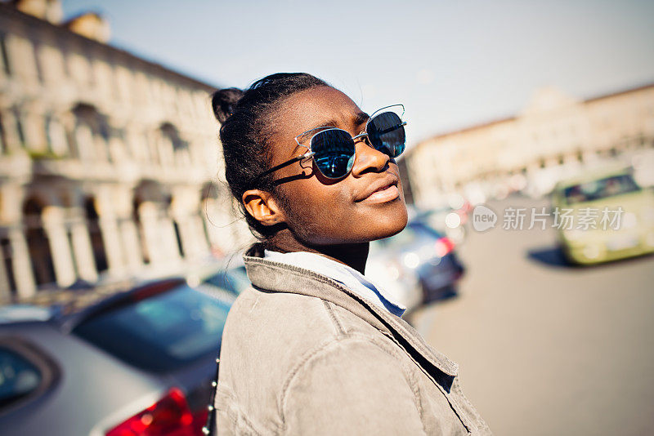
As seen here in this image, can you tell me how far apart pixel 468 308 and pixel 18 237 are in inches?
721

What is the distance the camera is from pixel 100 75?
2197cm

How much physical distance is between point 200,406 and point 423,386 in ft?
5.86

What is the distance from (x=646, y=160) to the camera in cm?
835

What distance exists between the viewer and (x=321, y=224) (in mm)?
1191

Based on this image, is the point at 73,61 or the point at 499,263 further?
the point at 73,61

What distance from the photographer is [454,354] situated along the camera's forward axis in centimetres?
488

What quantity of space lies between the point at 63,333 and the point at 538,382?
13.1 ft

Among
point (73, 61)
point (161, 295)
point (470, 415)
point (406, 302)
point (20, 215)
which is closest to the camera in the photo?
point (470, 415)

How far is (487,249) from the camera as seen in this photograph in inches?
543

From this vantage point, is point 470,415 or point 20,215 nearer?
point 470,415

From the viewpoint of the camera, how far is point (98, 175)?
20578 millimetres

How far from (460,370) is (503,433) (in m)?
1.29

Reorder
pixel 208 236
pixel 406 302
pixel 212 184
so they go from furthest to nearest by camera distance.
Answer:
pixel 208 236 > pixel 406 302 > pixel 212 184

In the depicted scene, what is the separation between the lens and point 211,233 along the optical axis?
96.2 feet

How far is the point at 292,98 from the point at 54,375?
221cm

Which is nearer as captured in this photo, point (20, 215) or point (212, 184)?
point (212, 184)

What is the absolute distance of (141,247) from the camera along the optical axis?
2302 cm

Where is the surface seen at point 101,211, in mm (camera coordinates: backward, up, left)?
(-20734, 319, 11722)

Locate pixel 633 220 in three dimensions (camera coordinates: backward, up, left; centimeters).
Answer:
(-681, -5, -524)

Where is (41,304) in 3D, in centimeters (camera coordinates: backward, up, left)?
(-347, -76, 249)

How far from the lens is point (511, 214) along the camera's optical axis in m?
4.91

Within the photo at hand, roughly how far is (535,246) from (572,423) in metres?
9.91
